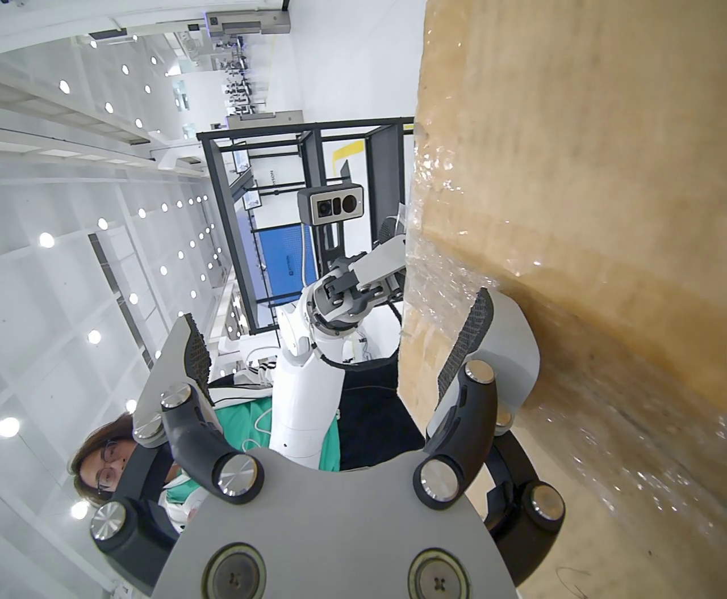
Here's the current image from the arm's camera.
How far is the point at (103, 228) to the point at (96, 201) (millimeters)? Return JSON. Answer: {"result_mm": 412}
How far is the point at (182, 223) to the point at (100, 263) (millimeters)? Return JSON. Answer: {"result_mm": 1918}
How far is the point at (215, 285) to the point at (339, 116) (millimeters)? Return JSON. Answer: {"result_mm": 4962}
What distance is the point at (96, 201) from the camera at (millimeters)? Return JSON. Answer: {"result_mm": 4049}
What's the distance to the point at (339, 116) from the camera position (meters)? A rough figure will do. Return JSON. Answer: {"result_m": 2.49}
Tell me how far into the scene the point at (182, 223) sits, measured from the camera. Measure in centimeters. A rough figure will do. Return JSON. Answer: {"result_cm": 565}
